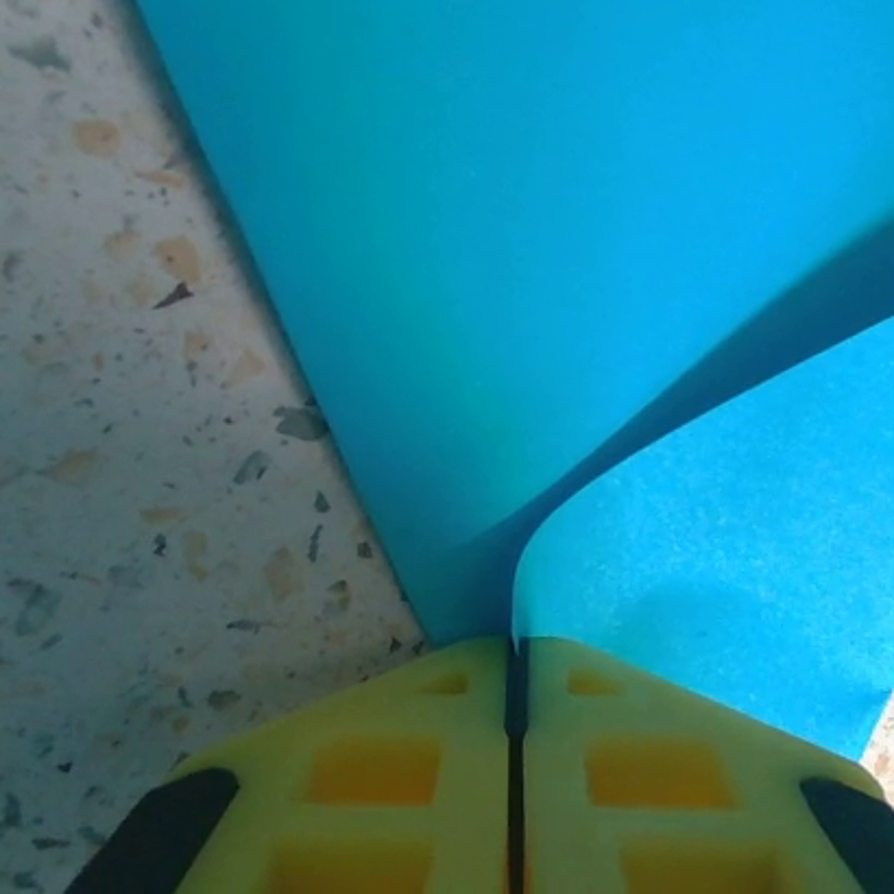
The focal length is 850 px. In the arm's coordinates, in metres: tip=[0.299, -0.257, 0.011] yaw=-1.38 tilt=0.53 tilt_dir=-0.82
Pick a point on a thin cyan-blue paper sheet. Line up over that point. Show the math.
Thin cyan-blue paper sheet: pixel (596, 142)
Where the gripper would land: (510, 673)
Gap right in the image ≈ 0.009 m
Gap up in the image ≈ 0.057 m
Image right, in the arm's axes = (cos(yaw), sin(yaw)) = (cos(-1.38), sin(-1.38)) = (0.190, -0.982)
Image up, in the arm's axes = (-sin(yaw), cos(yaw)) = (0.982, 0.190)
Move = gap right × image right + gap up × image up = 0.009 × (0.190, -0.982) + 0.057 × (0.982, 0.190) = (0.058, 0.002) m
New position = tip + move = (0.299, -0.257) + (0.058, 0.002) = (0.357, -0.255) m
Distance to move = √(0.058² + 0.002²) = 0.058 m
Lined up already (within 0.02 m)? 0.058 ≥ 0.02, so no
